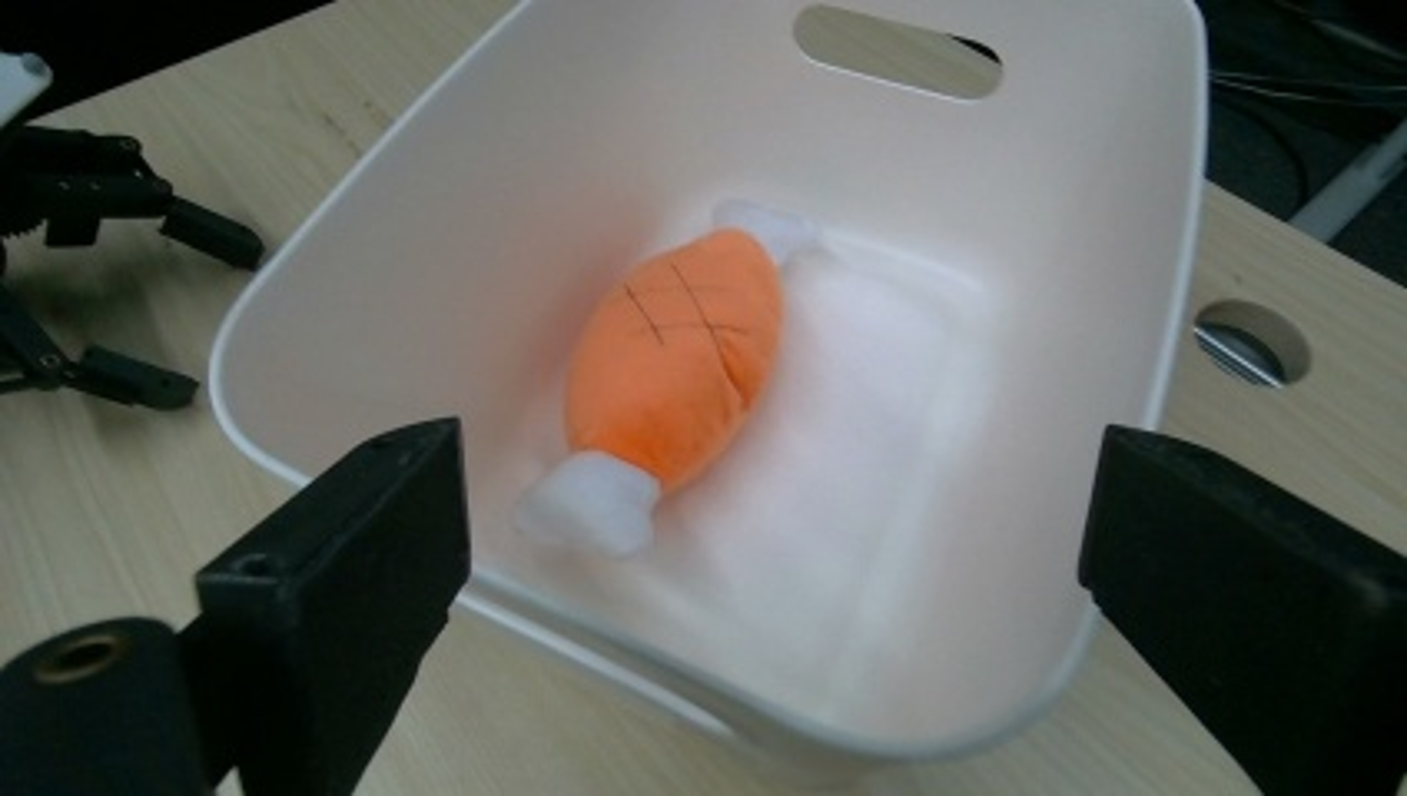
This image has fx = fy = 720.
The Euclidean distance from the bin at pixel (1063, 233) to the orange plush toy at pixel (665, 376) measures 17 centimetres.
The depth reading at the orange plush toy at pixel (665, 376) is 26 centimetres.
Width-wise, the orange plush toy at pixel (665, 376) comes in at 7 centimetres.
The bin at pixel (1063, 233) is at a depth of 29 centimetres.
